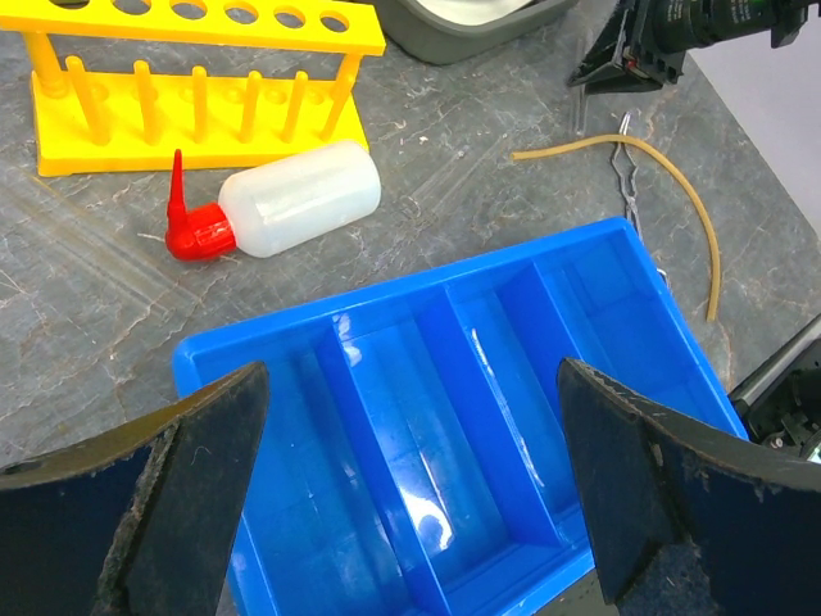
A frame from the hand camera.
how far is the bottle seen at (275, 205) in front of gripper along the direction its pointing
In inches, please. approx. 7.2in
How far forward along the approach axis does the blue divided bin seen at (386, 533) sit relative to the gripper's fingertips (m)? approx. 0.014m
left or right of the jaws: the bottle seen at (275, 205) left
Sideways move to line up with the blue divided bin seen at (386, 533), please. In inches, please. left 0.7in
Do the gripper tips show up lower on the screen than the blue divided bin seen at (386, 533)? no
